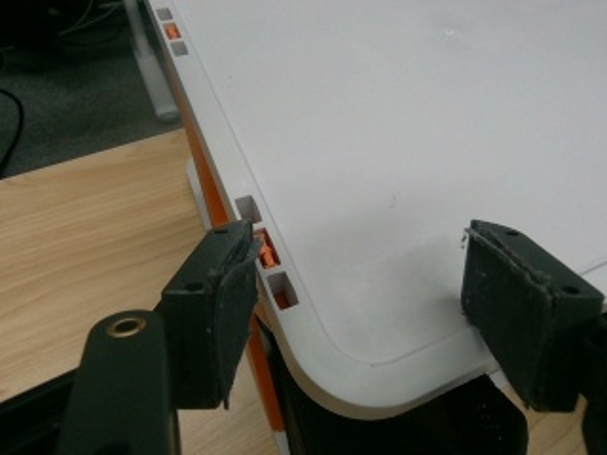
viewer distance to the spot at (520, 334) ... 7.6cm.
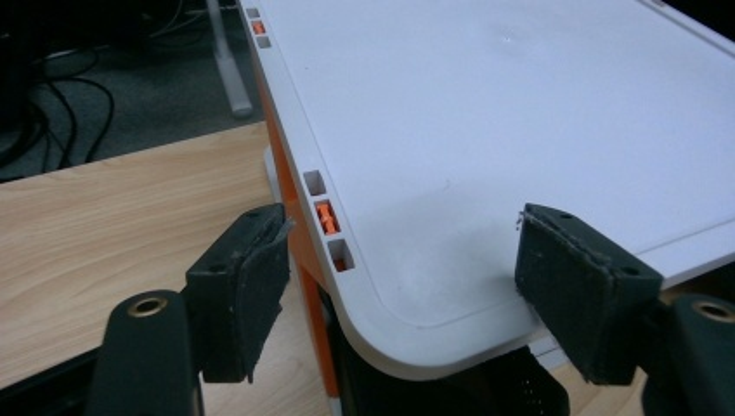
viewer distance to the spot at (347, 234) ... 11.0cm.
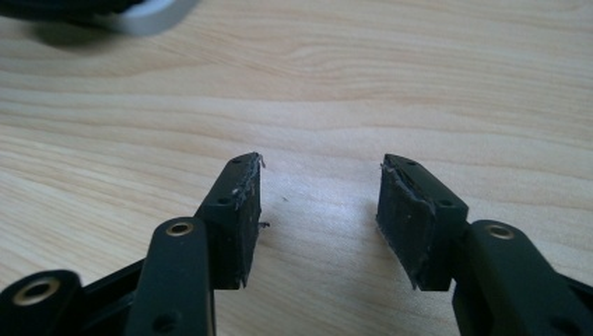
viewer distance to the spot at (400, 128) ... 13.3cm.
